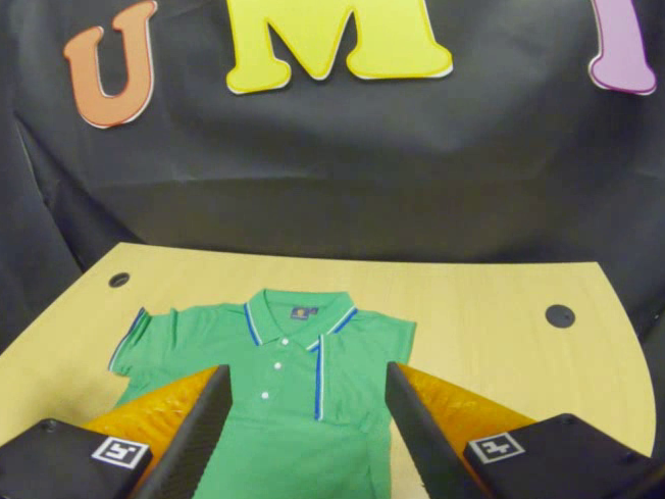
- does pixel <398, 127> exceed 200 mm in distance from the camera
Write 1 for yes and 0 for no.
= 1
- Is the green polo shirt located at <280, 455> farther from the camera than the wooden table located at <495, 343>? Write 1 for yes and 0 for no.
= 0
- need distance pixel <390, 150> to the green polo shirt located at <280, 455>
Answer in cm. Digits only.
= 47.5
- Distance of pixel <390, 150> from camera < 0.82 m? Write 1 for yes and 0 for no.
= 1
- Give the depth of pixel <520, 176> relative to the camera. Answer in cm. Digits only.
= 43.5
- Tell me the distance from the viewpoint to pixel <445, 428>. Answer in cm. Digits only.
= 9.1
